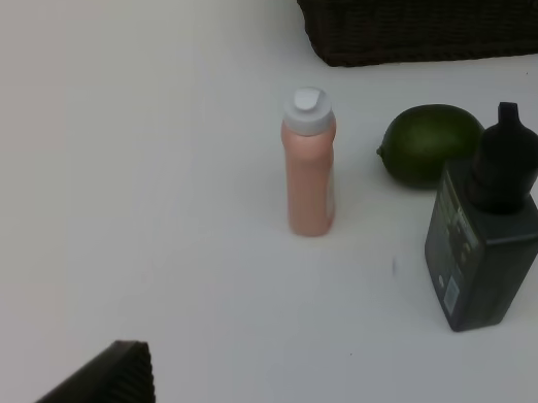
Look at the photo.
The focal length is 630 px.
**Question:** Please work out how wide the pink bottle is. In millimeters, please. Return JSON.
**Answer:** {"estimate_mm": 28}

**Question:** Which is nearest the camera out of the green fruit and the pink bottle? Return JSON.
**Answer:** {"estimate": "pink bottle"}

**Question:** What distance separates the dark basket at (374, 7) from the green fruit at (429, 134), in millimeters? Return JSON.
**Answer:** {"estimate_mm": 118}

